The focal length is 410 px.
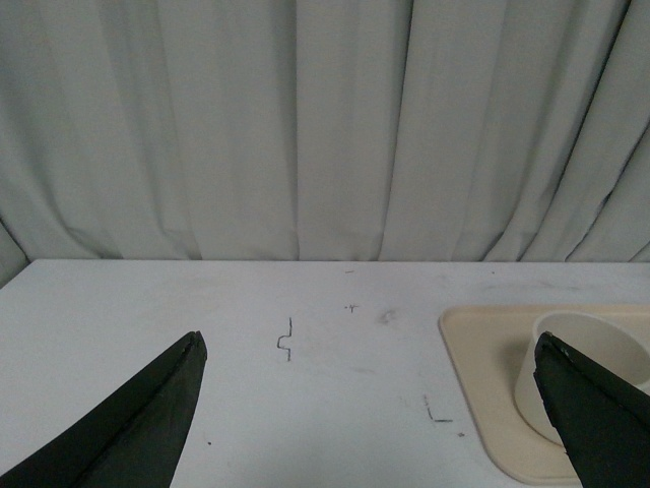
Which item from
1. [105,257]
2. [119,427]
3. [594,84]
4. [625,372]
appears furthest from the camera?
[105,257]

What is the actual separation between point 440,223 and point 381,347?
0.201 metres

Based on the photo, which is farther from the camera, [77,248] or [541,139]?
[77,248]

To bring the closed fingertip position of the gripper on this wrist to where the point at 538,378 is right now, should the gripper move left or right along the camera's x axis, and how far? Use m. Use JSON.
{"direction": "right", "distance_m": 0.044}

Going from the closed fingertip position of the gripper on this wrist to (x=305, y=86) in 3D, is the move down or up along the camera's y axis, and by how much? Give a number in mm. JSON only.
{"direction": "up", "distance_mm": 200}

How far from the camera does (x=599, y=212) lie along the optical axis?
21.91 inches

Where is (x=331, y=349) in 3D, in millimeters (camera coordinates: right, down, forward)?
(8, 111, 453)

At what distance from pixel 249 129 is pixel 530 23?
0.328 meters

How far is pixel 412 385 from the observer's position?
40.9 centimetres

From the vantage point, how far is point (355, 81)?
0.443 m

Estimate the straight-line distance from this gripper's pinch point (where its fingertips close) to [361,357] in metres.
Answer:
0.356

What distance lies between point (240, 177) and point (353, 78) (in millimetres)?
180

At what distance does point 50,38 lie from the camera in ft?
1.345

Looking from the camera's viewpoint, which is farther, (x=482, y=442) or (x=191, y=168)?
(x=191, y=168)

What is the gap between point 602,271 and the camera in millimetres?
599

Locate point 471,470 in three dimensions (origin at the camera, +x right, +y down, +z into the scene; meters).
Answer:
(0.122, 0.182, 0.332)

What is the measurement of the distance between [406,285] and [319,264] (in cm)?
13.1

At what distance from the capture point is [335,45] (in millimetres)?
422

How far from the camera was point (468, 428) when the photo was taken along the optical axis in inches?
14.42

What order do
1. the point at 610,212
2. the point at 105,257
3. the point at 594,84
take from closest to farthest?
the point at 594,84, the point at 610,212, the point at 105,257

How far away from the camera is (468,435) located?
0.360m

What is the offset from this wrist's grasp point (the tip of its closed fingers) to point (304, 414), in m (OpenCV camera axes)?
(-0.028, 0.132, 0.277)

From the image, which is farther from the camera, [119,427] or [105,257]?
[105,257]

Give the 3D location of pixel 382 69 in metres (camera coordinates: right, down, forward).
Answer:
(0.063, -0.195, 0.438)

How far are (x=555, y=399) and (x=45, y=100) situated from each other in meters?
0.559

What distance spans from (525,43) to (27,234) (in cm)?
68.3

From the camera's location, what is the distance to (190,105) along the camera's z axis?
17.72 inches
